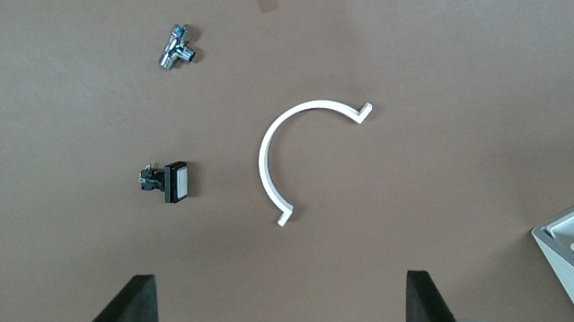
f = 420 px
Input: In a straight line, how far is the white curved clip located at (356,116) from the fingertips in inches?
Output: I'd put it at 15.3 inches.
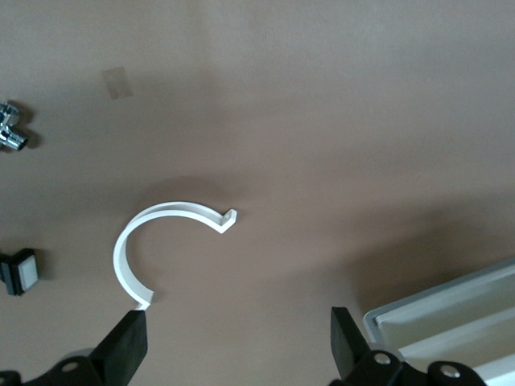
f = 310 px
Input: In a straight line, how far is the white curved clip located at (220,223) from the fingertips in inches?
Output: I'd put it at 8.8 inches.
